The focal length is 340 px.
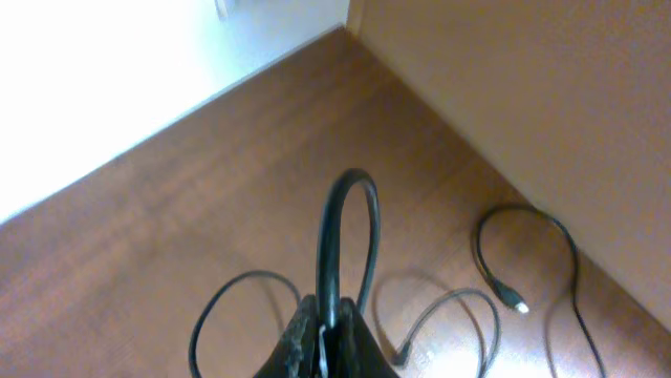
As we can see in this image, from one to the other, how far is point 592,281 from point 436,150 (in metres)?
0.294

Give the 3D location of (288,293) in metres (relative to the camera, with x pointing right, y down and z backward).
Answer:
(-0.057, 0.135, -0.440)

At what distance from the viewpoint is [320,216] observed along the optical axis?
484 mm

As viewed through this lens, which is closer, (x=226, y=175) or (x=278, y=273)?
(x=278, y=273)

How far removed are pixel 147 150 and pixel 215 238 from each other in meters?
0.170

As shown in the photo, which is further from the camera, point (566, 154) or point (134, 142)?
point (134, 142)

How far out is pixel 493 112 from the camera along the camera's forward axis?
0.502 meters

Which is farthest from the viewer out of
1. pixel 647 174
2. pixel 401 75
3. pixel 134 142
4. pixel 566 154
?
pixel 401 75

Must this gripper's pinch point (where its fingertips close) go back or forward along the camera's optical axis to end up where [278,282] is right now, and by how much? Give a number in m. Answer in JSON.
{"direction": "forward", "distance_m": 0.349}

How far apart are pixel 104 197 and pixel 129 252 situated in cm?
8.8

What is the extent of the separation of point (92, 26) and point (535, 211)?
24.24 inches

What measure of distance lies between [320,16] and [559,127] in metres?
0.397

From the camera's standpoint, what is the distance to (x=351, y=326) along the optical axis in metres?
0.074

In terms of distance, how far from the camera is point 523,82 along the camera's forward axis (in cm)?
43.8

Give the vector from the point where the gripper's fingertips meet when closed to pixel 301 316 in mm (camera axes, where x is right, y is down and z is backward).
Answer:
(-7, -5, 17)

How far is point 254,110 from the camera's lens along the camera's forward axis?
53.6cm

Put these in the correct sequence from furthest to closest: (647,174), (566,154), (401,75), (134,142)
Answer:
(401,75)
(134,142)
(566,154)
(647,174)

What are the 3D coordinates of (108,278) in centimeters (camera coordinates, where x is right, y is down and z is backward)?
(-28.1, 11.3, -42.3)

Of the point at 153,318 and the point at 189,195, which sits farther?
the point at 189,195

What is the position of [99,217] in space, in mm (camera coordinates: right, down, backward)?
(-311, 39, -449)

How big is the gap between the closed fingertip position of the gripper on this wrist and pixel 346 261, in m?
0.374

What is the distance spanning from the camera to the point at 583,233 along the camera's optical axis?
1.630ft

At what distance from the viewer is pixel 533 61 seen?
0.413 meters

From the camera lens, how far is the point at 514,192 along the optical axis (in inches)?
20.96

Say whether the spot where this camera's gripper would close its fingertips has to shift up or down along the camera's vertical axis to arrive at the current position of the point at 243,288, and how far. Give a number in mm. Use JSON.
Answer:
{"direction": "down", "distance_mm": 93}

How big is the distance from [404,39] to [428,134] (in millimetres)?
162

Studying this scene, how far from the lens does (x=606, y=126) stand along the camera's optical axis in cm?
38.9
